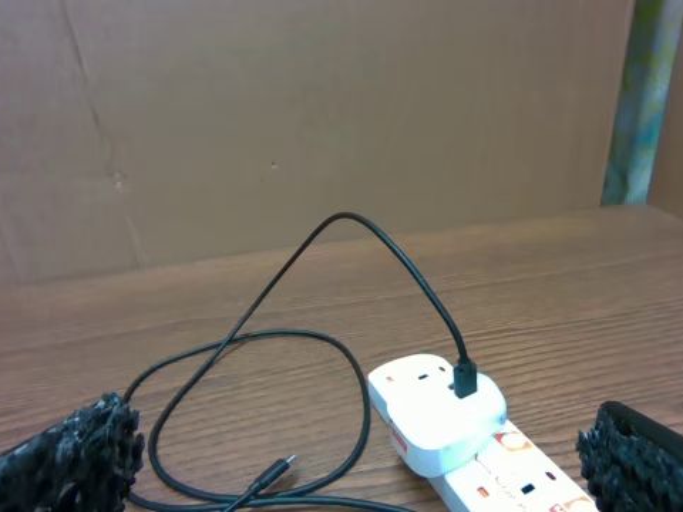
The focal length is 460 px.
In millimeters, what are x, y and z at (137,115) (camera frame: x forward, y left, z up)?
(559, 241, 166)

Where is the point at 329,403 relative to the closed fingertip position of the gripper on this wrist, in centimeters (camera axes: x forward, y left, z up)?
(26.9, 1.5, -8.1)

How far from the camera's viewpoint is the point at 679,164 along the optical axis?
0.622 m

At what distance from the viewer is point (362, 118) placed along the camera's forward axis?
59.2cm

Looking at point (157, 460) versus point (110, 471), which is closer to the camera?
point (110, 471)

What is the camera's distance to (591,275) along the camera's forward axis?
507 millimetres

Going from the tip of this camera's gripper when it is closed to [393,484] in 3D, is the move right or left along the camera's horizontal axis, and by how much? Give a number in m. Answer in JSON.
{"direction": "right", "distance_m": 0.028}

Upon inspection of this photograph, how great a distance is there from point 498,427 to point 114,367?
0.343 m

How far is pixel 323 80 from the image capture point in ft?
1.862

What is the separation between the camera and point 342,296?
513 millimetres

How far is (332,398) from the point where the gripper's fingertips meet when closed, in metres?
0.285

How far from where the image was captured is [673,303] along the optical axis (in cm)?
44.0

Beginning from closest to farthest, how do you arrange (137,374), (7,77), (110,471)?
(110,471), (137,374), (7,77)

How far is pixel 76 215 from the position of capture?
1.957 ft

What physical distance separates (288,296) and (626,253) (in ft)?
1.359

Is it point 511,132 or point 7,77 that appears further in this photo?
point 511,132

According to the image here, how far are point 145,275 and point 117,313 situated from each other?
0.303 feet

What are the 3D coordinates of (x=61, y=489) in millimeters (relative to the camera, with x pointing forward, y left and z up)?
(74, 43, -36)

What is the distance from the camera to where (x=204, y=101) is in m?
0.562

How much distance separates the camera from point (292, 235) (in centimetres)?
64.2

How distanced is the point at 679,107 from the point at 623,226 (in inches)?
7.26

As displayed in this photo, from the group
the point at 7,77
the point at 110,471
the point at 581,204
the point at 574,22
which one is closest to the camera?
the point at 110,471

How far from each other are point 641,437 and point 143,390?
400mm

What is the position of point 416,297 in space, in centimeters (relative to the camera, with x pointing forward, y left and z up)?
(49.6, -8.1, -4.5)

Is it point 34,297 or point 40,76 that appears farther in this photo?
point 34,297

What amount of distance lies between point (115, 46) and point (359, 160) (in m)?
0.308

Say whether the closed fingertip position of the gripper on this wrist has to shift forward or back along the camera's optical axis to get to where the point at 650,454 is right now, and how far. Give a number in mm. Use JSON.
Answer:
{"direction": "back", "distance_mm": 22}
